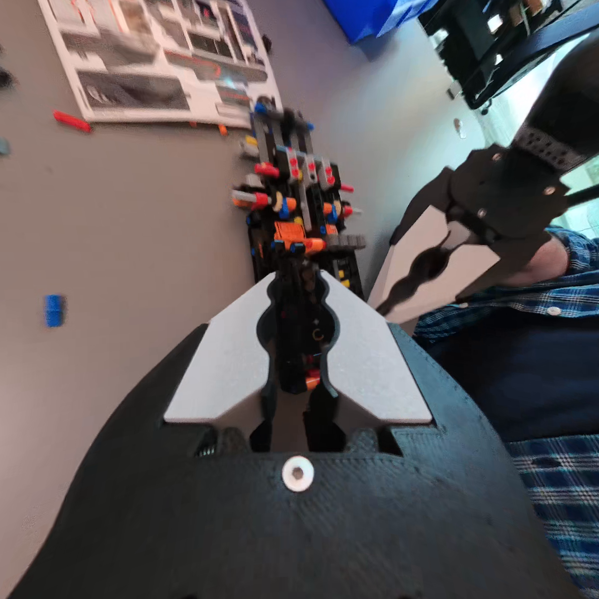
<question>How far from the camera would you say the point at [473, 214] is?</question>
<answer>18.3 centimeters.</answer>
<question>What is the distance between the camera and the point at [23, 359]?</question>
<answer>11.9 centimeters.</answer>
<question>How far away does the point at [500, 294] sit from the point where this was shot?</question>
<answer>33.4 centimeters.</answer>
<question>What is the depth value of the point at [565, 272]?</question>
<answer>29.7 centimeters.</answer>
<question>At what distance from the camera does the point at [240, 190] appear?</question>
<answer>17.7 centimeters.</answer>
